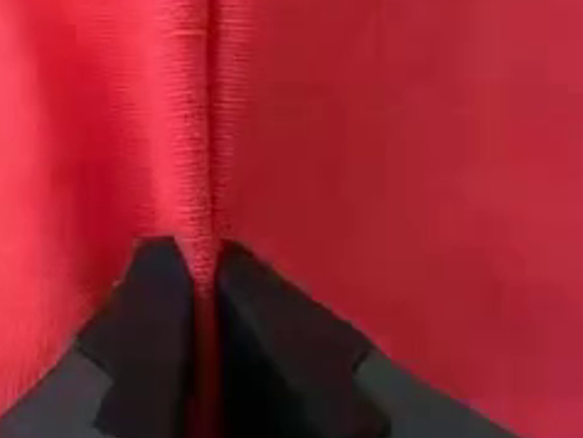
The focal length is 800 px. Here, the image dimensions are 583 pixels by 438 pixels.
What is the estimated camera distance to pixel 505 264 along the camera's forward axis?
13.9 cm

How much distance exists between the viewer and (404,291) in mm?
136

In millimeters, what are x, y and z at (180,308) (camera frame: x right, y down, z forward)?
(-12, 9, 84)

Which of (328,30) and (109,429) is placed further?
(328,30)

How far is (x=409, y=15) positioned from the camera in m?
0.134

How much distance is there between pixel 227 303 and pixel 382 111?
0.184 feet

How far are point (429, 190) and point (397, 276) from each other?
1.5 centimetres

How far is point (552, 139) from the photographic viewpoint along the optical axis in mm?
141

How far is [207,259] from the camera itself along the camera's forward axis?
0.102 m

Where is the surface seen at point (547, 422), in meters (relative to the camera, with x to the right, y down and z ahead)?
(0.039, 0.032, 0.142)

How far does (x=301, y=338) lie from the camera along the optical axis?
79mm

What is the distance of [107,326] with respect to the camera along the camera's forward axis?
0.078 m

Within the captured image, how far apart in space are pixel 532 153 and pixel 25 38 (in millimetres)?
85

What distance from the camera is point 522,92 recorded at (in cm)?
13.9

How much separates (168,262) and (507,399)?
69 millimetres

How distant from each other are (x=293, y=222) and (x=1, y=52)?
56mm

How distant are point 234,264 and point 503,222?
58mm

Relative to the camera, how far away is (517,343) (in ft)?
0.461

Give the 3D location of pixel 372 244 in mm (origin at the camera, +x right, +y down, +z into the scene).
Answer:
(12, 4, 134)

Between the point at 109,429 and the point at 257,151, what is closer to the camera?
the point at 109,429
